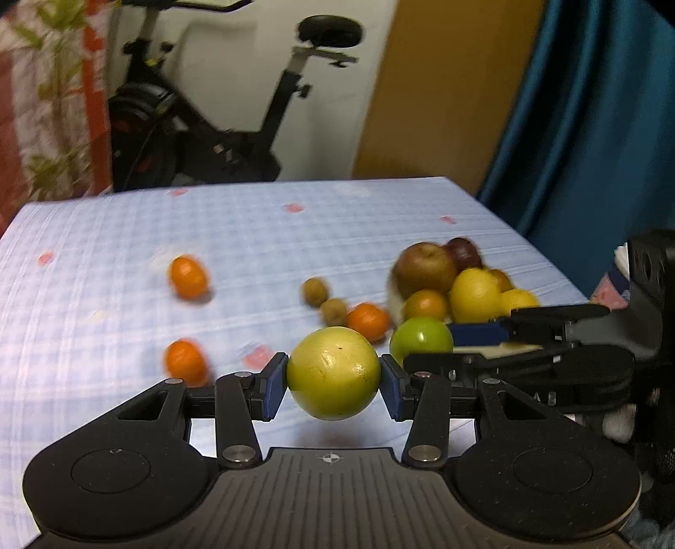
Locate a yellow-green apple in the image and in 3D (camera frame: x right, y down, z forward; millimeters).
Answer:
[333, 372], at (1, 37, 129)

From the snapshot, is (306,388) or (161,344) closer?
(306,388)

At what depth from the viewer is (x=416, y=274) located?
30.0 cm

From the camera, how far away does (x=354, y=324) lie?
0.28m

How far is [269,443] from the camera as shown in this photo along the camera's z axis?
201mm

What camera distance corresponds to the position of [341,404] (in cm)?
12.9

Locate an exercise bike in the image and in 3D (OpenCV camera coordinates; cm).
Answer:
[203,127], at (-36.1, -43.4, 75.5)

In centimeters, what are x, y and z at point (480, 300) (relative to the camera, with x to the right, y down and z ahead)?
(14.3, 1.7, 28.2)

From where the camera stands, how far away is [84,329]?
0.739 feet

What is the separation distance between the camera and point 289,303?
0.30 metres

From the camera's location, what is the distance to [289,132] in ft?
4.00

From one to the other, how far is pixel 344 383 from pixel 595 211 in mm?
605

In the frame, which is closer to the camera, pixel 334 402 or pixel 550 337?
pixel 334 402

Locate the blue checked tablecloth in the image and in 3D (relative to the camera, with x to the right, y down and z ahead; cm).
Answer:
(127, 296), at (-20.3, 1.3, 26.6)

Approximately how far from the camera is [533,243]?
0.60 meters

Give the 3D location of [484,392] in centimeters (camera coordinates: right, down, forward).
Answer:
(4.7, 3.4, 8.6)

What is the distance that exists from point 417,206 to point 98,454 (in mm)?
546

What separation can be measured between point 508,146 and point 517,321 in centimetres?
61.1

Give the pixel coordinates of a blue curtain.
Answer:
[591,106]

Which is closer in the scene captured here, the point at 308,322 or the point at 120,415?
the point at 120,415

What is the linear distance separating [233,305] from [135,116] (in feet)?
3.38
